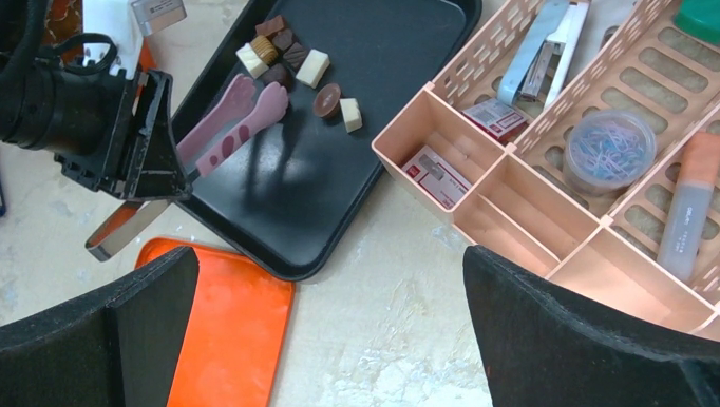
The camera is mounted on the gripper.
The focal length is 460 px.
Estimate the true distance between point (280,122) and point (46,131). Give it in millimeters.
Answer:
243 millimeters
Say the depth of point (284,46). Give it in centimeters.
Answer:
49.3 centimeters
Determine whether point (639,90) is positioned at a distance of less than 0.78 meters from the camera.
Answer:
yes
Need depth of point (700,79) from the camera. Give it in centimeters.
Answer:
39.9 centimeters
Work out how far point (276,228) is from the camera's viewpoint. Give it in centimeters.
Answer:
46.5 centimeters
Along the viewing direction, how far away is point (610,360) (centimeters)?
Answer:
7.3 centimeters
